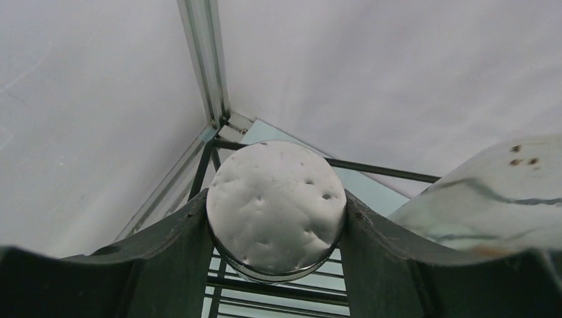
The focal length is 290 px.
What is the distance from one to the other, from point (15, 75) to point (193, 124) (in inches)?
10.71

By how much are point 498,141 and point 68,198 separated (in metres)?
0.442

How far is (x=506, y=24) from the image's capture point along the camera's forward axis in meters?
0.206

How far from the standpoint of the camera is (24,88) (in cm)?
21.1

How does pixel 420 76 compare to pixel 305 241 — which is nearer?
pixel 305 241

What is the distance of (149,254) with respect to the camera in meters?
0.073

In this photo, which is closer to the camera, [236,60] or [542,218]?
[542,218]

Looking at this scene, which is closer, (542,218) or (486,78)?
(542,218)

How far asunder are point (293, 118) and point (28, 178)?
1.010 feet

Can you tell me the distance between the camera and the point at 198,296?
11.3 centimetres

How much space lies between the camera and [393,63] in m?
0.278

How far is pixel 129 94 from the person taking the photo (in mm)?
310

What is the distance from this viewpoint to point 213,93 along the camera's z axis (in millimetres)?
447

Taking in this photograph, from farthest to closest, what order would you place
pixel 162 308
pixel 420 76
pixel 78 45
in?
pixel 420 76, pixel 78 45, pixel 162 308

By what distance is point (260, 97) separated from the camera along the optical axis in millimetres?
431

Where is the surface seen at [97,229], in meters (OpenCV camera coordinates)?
(-0.235, 0.091, 0.371)

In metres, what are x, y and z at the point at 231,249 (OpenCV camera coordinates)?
(-0.018, 0.033, 0.107)

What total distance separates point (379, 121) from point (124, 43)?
0.927ft

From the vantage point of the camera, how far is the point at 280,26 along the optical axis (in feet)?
1.015

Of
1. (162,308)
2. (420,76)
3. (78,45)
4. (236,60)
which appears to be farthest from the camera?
(236,60)

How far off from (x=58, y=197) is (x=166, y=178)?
17.8cm

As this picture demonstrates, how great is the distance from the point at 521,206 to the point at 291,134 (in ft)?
1.263

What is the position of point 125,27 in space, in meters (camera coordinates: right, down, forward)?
(-0.142, -0.121, 0.265)
